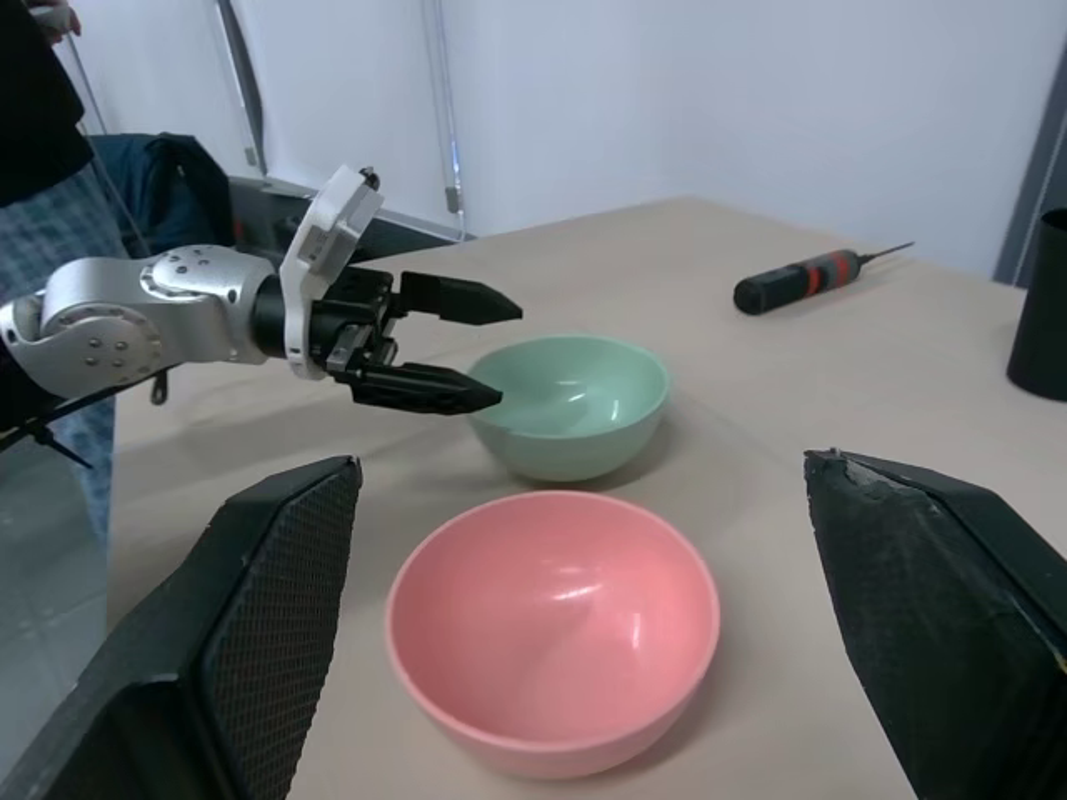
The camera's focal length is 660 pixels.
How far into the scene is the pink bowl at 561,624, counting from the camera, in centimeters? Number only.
30.3
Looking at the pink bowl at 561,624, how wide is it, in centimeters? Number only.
12.3
